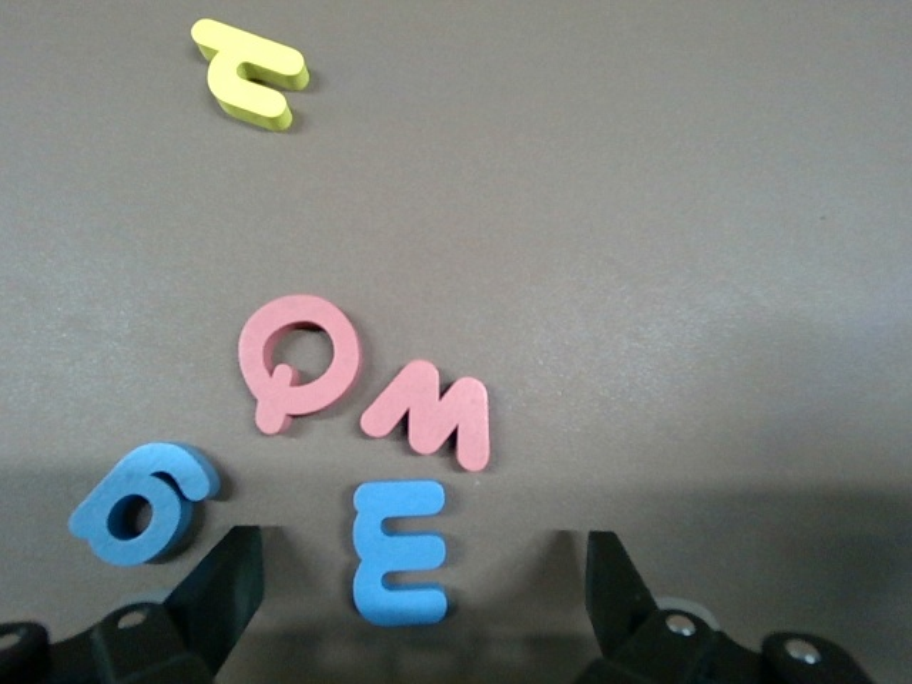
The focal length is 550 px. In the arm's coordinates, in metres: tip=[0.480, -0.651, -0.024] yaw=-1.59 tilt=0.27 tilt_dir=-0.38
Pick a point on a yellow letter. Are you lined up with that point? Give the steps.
Yellow letter: at (245, 57)
Spot straight below the gripper: (425, 556)
Gap right in the image ≈ -0.053 m
Gap up in the image ≈ 0.145 m
Image right, in the arm's axes = (cos(yaw), sin(yaw)) = (cos(-1.59), sin(-1.59)) = (-0.019, -1.000)
Image up, in the arm's axes = (-sin(yaw), cos(yaw)) = (1.000, -0.019)
Move = gap right × image right + gap up × image up = -0.053 × (-0.019, -1.000) + 0.145 × (1.000, -0.019) = (0.146, 0.050) m
Target = tip + move = (0.480, -0.651) + (0.146, 0.050) = (0.626, -0.601) m
Length of the move = √(0.146² + 0.050²) = 0.154 m
Lined up (within 0.02 m)? 0.154 ≥ 0.02, so no
